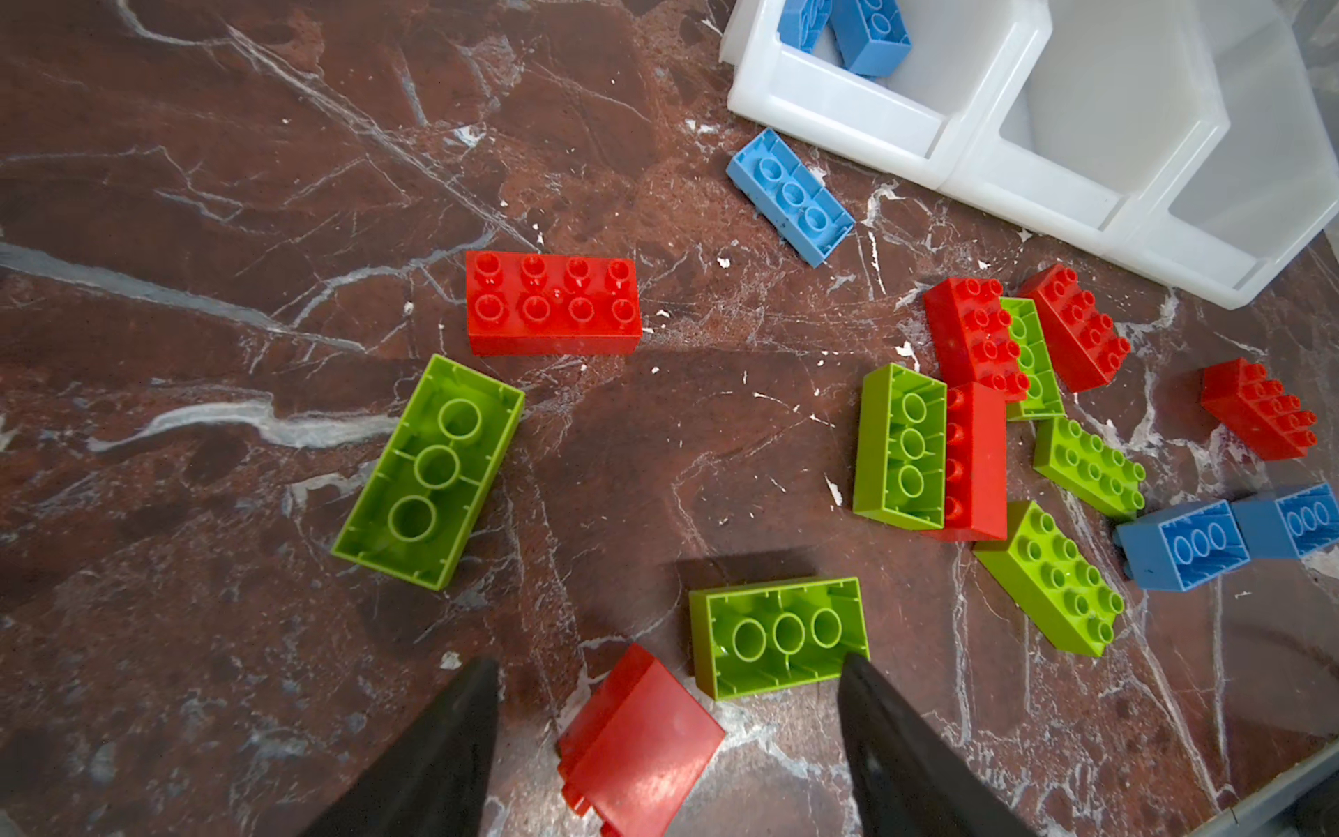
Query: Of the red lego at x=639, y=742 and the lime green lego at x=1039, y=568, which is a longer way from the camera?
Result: Seen from the camera, of the red lego at x=639, y=742 and the lime green lego at x=1039, y=568 the further one is the lime green lego.
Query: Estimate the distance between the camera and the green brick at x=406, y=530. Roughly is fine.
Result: From the lens, the green brick at x=406, y=530 is about 0.14 metres away.
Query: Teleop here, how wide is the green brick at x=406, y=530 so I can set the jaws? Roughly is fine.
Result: Side to side, the width of the green brick at x=406, y=530 is about 0.03 metres.
